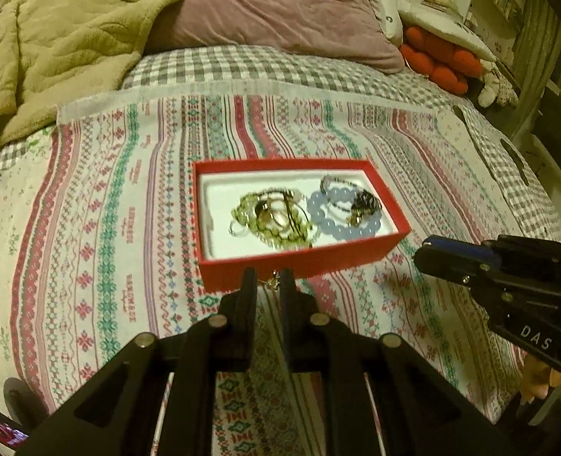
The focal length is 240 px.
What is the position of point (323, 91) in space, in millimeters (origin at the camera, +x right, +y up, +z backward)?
(79, 238, -363)

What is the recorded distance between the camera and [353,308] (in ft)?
0.65

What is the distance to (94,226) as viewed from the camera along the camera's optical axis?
17.9 centimetres

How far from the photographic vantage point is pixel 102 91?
0.770 feet

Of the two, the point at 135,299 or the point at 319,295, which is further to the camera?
the point at 319,295

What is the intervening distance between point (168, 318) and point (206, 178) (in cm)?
11.9

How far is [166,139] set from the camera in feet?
0.91

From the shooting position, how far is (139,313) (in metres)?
0.15

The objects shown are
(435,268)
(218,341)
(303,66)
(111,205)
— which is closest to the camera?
(218,341)

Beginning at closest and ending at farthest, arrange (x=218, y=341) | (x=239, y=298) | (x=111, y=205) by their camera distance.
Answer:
(x=218, y=341) < (x=239, y=298) < (x=111, y=205)

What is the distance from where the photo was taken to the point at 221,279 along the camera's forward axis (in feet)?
0.53

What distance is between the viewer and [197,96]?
11.33 inches

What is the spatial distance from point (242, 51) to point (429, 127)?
17.74 inches

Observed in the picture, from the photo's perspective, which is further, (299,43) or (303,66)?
(299,43)

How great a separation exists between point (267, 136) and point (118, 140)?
0.22m

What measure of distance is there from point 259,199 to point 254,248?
0.139 ft

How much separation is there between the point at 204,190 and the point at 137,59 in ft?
1.30

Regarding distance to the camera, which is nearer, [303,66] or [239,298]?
[239,298]

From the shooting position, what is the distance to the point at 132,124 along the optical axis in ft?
0.87

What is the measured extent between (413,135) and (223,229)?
42.3cm

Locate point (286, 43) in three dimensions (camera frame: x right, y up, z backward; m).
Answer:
(0.023, 0.464, -0.467)

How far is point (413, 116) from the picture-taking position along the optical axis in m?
0.41

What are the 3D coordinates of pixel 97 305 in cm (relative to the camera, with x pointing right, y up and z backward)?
(-15.0, -6.8, -14.7)
